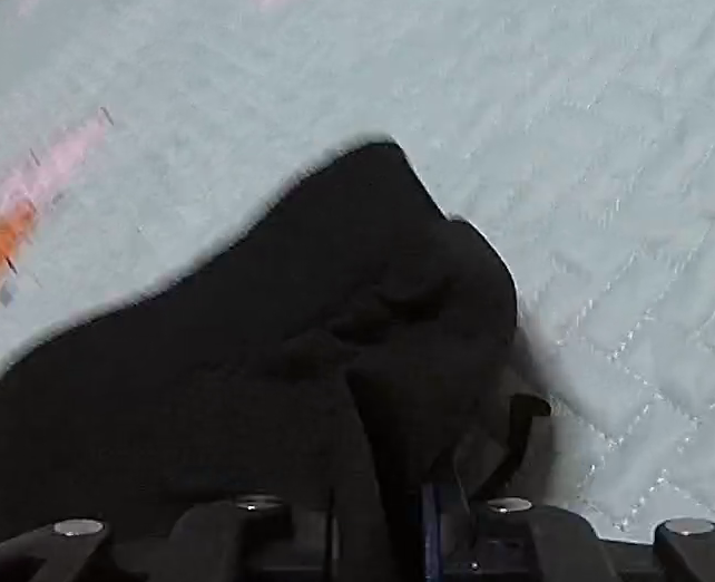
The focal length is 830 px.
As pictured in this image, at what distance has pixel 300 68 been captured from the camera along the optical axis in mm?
351

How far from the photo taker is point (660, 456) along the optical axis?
0.543 feet

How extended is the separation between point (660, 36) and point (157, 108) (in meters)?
0.267

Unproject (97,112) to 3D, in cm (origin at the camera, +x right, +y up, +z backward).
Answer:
(-15.3, 10.4, -46.6)

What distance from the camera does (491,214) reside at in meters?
0.234

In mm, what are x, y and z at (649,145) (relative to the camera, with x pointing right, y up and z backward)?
(79, 39, -214)

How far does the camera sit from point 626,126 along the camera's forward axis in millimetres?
223

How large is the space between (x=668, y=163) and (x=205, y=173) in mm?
201

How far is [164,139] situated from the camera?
1.279 feet

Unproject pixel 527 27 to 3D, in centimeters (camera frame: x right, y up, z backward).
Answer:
(5.9, 9.1, -27.5)

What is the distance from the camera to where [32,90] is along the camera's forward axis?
22.68 inches

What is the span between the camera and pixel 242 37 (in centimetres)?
40.5

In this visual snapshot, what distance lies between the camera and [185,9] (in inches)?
18.84

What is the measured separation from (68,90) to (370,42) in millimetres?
279

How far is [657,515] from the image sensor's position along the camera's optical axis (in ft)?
0.520
